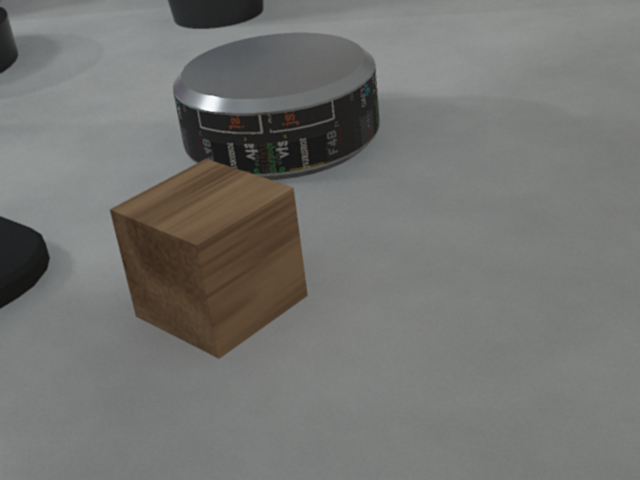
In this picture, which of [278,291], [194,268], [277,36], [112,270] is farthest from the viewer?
[277,36]

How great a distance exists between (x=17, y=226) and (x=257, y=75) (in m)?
0.112

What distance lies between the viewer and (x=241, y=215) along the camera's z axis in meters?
0.271

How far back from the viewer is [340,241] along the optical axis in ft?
1.083

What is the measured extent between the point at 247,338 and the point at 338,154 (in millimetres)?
114

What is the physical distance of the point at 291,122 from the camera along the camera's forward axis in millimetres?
360

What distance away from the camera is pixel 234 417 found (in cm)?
25.5

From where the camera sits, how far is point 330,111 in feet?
1.196

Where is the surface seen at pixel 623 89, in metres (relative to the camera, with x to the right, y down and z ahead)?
(0.135, -0.067, 0.419)

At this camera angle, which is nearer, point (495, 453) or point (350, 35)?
point (495, 453)

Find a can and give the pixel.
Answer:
(279, 104)

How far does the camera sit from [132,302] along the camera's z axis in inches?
11.80

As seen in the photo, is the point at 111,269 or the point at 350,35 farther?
the point at 350,35

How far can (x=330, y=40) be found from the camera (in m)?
0.410

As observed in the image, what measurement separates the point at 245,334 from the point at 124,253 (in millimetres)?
45

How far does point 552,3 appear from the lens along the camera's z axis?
534 millimetres

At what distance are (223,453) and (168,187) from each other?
8.9 centimetres

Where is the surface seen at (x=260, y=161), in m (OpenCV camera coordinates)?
(-0.023, -0.031, 0.368)
